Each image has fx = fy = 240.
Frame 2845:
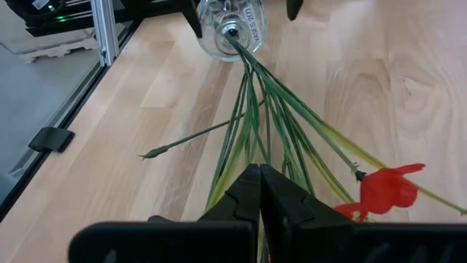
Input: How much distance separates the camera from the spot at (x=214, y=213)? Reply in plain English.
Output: The depth of the spot at (x=214, y=213) is 6.2 cm.
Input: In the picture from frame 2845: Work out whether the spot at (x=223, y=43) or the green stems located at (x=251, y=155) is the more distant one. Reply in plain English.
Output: Given the spot at (x=223, y=43) and the green stems located at (x=251, y=155), the farther one from the lens is the spot at (x=223, y=43).
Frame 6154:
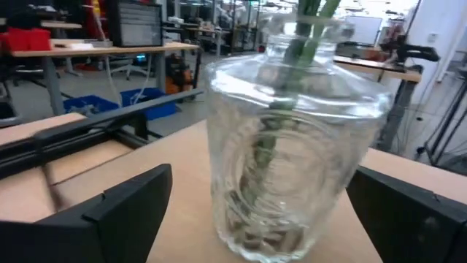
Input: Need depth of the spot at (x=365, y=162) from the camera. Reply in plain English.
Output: The estimated depth of the spot at (x=365, y=162) from the camera is 18.8 cm.
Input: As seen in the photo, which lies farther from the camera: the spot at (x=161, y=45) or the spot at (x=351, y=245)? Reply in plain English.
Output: Between the spot at (x=161, y=45) and the spot at (x=351, y=245), the object deeper in the scene is the spot at (x=161, y=45).
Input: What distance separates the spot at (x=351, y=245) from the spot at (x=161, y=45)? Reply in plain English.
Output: The spot at (x=161, y=45) lies at a distance from the spot at (x=351, y=245) of about 257.5 cm.
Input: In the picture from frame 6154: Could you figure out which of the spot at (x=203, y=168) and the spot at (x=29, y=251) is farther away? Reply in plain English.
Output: Comparing the spot at (x=29, y=251) and the spot at (x=203, y=168), the more distant object is the spot at (x=203, y=168).
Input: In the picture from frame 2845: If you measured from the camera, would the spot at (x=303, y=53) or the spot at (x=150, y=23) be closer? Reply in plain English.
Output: Between the spot at (x=303, y=53) and the spot at (x=150, y=23), the one more in the foreground is the spot at (x=303, y=53).
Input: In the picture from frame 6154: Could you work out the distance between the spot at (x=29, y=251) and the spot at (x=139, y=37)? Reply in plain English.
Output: The real-world distance between the spot at (x=29, y=251) and the spot at (x=139, y=37) is approximately 243.2 cm.
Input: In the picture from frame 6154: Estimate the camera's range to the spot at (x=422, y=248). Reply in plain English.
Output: The depth of the spot at (x=422, y=248) is 6.7 cm.
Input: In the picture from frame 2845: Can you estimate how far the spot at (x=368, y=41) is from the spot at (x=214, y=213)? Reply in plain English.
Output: Going straight from the spot at (x=214, y=213) to the spot at (x=368, y=41) covers 21.9 cm.
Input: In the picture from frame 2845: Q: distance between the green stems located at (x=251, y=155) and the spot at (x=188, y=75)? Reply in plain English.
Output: Between the green stems located at (x=251, y=155) and the spot at (x=188, y=75), the distance is 13.0 cm.
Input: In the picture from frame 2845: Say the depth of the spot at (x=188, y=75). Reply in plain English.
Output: The spot at (x=188, y=75) sits 26.0 cm from the camera.
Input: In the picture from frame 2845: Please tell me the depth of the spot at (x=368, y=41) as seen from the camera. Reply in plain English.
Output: The estimated depth of the spot at (x=368, y=41) from the camera is 20.9 cm.
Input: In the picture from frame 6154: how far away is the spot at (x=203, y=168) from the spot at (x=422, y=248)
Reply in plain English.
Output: Straight-line distance, the spot at (x=422, y=248) to the spot at (x=203, y=168): 12.0 cm.
